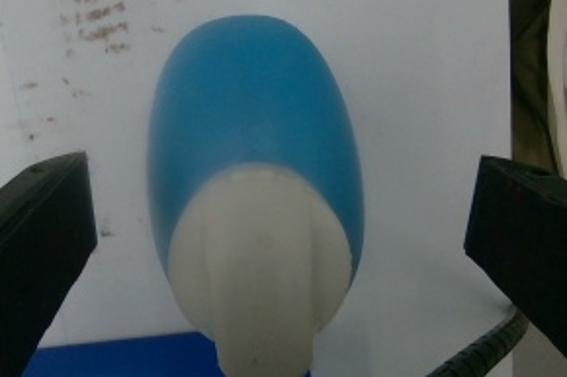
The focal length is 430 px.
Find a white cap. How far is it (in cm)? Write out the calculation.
Position in the image: (261, 254)
Opposite edges: (217, 350), (301, 178)
Size in pixels = √((301 − 217)² + (350 − 178)²) = 191 px
Actual size ≈ 3.2 cm
Distance from the camera = focal length × actual size / size in pixels = 430 × 3.2 / 191 = 7.2 cm
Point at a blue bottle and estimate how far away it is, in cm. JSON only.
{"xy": [255, 167], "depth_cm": 8.0}
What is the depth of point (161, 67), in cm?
24.9
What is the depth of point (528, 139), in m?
0.321
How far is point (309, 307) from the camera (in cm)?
6.9
